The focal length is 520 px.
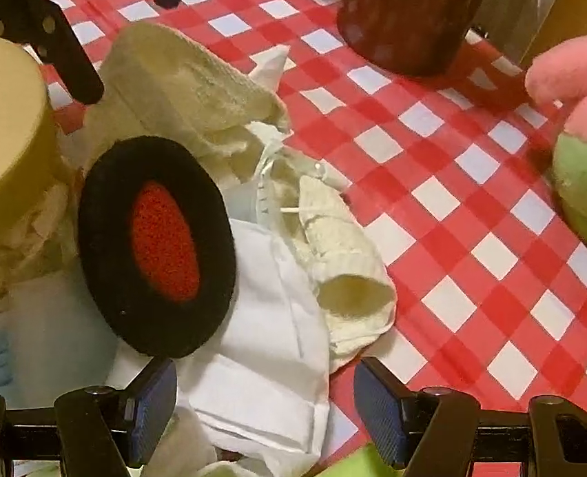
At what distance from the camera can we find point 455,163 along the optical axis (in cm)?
35.8

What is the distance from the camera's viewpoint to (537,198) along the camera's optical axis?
1.170 feet

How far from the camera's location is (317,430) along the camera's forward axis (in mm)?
213

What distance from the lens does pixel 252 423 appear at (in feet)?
0.655

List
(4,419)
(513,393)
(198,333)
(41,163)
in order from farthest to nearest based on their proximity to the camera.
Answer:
1. (513,393)
2. (198,333)
3. (41,163)
4. (4,419)

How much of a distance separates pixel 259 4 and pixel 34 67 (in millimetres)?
323

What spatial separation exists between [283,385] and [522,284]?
0.603 ft

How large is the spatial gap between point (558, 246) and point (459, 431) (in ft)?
0.977

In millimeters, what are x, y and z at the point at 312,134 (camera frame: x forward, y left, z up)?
(348, -13, 71)

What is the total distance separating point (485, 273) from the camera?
12.13 inches

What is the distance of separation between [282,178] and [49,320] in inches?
5.74

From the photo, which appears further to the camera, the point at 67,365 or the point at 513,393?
the point at 513,393

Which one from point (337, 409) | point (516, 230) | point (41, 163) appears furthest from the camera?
point (516, 230)

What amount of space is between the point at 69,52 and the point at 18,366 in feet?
0.448

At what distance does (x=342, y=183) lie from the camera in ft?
1.068

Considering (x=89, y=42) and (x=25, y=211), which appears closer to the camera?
(x=25, y=211)

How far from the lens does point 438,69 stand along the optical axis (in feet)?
1.363

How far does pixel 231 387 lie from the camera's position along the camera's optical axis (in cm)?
20.7

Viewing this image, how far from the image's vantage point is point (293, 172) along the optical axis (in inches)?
11.34

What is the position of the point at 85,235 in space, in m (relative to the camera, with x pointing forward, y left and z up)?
(0.173, 0.074, 0.001)

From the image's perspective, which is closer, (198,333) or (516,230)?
(198,333)

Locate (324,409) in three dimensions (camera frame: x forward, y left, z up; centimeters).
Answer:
(22.0, -1.4, -7.6)
